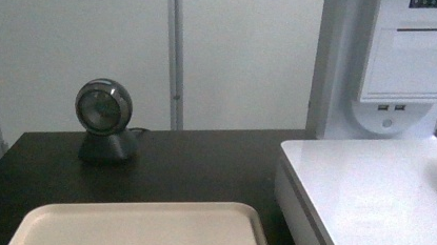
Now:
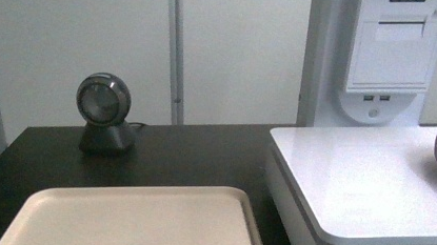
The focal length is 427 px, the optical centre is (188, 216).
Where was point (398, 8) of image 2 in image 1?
[418, 15]
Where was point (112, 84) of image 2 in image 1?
[112, 91]
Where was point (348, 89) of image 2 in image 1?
[362, 99]
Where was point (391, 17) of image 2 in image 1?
[410, 24]
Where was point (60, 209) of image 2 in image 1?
[60, 228]
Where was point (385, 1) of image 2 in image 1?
[405, 7]
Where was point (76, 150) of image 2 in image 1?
[75, 159]
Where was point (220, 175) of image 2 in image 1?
[227, 187]
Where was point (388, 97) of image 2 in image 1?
[403, 106]
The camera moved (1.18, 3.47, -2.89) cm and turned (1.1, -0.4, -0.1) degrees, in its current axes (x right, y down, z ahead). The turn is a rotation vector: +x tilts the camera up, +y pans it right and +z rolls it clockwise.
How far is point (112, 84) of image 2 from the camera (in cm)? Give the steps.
Same point in image 1: (112, 91)
Lens distortion: small
With the camera's turn undone = (112, 91) rotated by (-1.1, 0.4, 0.1) degrees = (116, 100)
Shift in y = 100 - 84 = 16 px
Pixels from centre = 100 - 216 = -116 px
Depth = (focal length * move down - pixels from centre * move ahead) / shift = (427 * 3.47 - (-116) * (-2.89)) / 16 = (1481.69 - 335.24) / 16 = 1146.45 / 16 = 71.7 cm
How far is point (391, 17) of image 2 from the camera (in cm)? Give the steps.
Same point in image 1: (410, 24)
Lens distortion: small
With the camera's turn undone = (410, 24) rotated by (-1.1, 0.4, 0.1) degrees = (412, 33)
Shift in x = 412 - 391 = 21 px
Pixels from centre = 412 - 188 = 224 px
Depth = (focal length * move right - pixels from centre * move ahead) / shift = (427 * 1.18 - 224 * (-2.89)) / 21 = (503.86 - (-647.36)) / 21 = 1151.22 / 21 = 54.8 cm
